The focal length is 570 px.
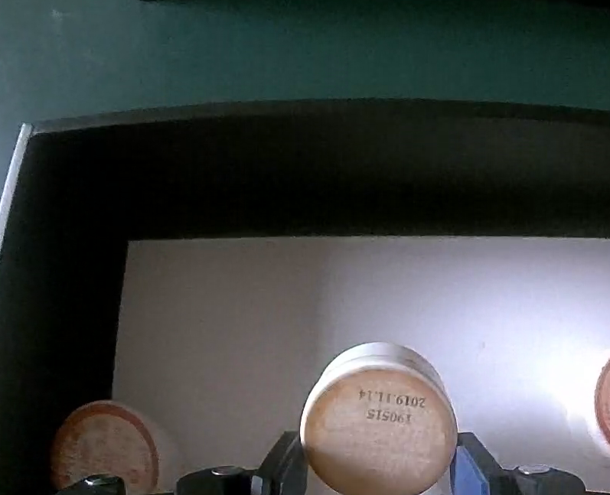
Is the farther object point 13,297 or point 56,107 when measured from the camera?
point 56,107

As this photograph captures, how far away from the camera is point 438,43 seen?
0.790 feet

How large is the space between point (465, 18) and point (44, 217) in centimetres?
19.8

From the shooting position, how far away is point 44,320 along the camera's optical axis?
17.0 cm

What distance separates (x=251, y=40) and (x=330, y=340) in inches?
5.65

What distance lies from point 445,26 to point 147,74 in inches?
5.37

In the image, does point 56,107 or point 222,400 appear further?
point 56,107

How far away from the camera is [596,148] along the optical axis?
0.160 metres

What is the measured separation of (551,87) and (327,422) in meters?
0.182

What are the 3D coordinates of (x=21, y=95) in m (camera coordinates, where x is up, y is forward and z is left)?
(0.078, 0.255, 0.142)

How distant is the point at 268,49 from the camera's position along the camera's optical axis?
0.247 meters

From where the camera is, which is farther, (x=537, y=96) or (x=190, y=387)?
(x=537, y=96)

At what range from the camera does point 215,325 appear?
7.71 inches

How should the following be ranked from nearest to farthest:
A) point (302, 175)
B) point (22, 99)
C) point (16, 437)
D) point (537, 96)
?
point (16, 437)
point (302, 175)
point (537, 96)
point (22, 99)

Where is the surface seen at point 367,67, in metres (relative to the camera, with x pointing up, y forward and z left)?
(0.078, 0.237, -0.025)

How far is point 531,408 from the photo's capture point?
0.571 ft

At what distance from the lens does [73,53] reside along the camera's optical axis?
0.856ft

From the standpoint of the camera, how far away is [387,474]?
0.121 metres

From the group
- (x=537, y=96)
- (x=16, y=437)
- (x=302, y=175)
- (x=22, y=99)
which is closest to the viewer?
(x=16, y=437)

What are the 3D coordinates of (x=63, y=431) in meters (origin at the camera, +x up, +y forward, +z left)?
(-0.055, 0.162, 0.078)

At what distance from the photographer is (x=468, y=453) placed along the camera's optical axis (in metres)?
0.115

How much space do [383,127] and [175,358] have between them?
0.103 m
